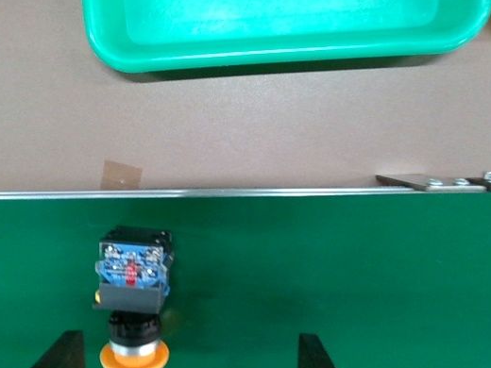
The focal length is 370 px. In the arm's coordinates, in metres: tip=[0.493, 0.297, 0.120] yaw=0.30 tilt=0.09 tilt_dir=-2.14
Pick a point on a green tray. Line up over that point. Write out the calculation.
Green tray: at (145, 26)
Going straight down, the gripper lands at: (205, 294)
Offset right in the image ≈ -0.045 m
Offset up in the image ≈ 0.170 m
Image right, in the arm's axes = (cos(yaw), sin(yaw)) = (cos(0.30), sin(0.30)) = (0.955, 0.296)
Image up, in the arm's axes = (-sin(yaw), cos(yaw)) = (-0.296, 0.955)
Move = offset right · image right + offset up · image up = -0.045 · (0.955, 0.296) + 0.170 · (-0.296, 0.955) = (-0.093, 0.149) m
New position = tip + move = (0.493, 0.297) + (-0.093, 0.149) = (0.400, 0.446) m
Distance to move = √((-0.093)² + 0.149²) = 0.176 m
Lined up before moving (within 0.02 m)? 0.176 ≥ 0.02, so no
